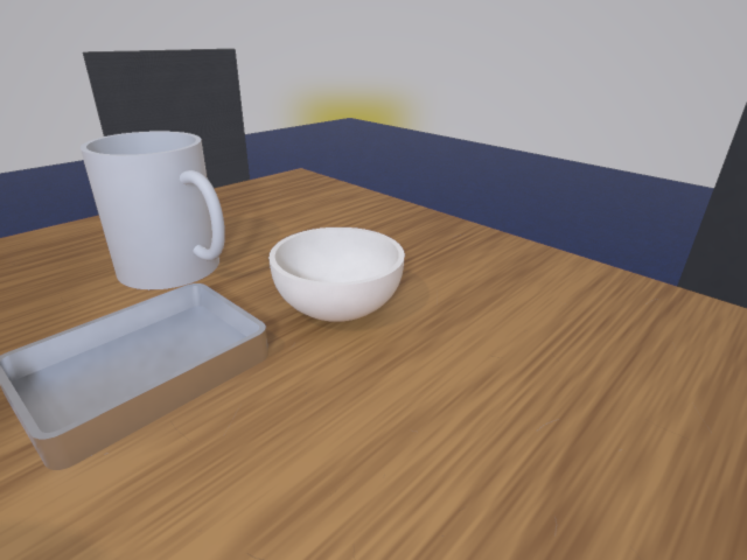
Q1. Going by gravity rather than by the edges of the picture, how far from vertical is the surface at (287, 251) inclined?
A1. 5 deg.

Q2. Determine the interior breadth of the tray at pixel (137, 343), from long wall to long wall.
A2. 9 centimetres.

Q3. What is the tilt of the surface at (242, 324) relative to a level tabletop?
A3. 89 deg.

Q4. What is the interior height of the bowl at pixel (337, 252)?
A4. 4 centimetres.

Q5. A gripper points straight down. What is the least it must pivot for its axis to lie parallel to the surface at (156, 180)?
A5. 0 deg.

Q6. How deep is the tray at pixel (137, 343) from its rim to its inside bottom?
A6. 2 centimetres.

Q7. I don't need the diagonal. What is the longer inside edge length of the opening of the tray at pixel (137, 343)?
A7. 13 centimetres.

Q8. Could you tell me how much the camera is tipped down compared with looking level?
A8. 29 deg.

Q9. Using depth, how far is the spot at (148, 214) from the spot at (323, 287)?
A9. 17 centimetres.

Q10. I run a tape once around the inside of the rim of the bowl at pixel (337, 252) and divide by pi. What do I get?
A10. 10 centimetres.

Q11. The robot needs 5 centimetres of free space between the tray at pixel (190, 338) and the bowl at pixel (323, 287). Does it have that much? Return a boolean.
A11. False

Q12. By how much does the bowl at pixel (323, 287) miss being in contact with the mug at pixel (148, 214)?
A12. 5 centimetres.

